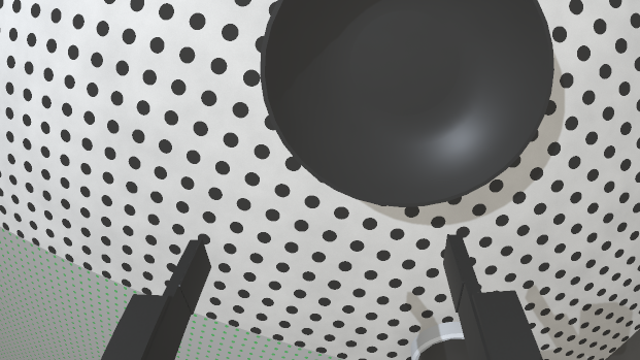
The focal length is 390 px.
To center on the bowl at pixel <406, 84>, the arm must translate right.
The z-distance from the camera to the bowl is 0.259 m.
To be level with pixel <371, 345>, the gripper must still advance 0.157 m.
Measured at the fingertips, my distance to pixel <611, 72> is 0.274 m.
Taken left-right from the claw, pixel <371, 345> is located 0.026 m to the right.
